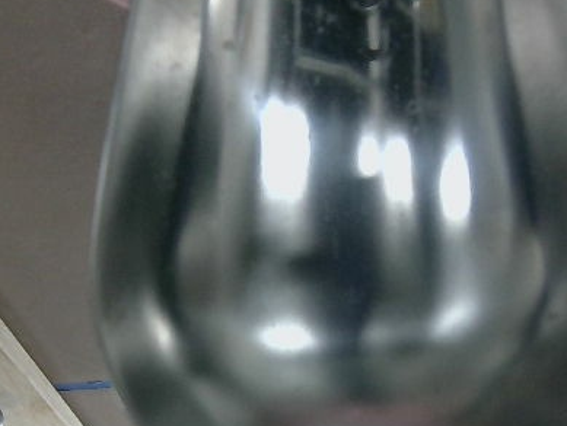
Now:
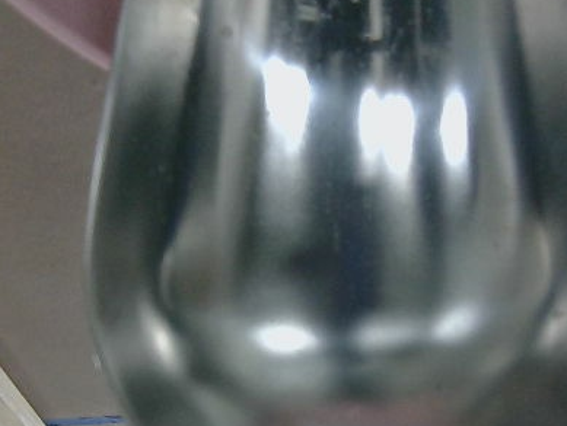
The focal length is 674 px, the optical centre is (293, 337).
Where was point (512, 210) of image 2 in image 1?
moved
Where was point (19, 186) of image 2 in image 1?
[17, 140]
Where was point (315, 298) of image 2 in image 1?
moved
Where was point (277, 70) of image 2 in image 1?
moved
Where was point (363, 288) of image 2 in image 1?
moved
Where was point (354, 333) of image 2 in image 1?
moved
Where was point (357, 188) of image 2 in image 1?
moved
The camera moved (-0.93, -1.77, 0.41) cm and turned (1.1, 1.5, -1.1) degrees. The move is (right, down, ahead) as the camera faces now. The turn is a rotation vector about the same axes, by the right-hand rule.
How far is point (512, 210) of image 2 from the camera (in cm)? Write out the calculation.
Match in image 1: it moved, so can't triangulate
Estimated depth ~ 10.5 cm
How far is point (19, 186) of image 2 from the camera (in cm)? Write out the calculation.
Match in image 1: (17, 140)
Lens distortion: small
Without the rotation = (17, 140) rotated by (-1.1, -1.5, 1.1) degrees = (2, 146)
Parallax in y = 146 - 186 = -40 px
Pixels from centre = 146 - 337 = -191 px
Depth = (focal length * move down - pixels from centre * move ahead) / parallax = (674 * (-1.77) - (-191) * 0.41) / (-40) = (-1192.98 - (-78.31)) / (-40) = -1114.67 / (-40) = 27.9 cm
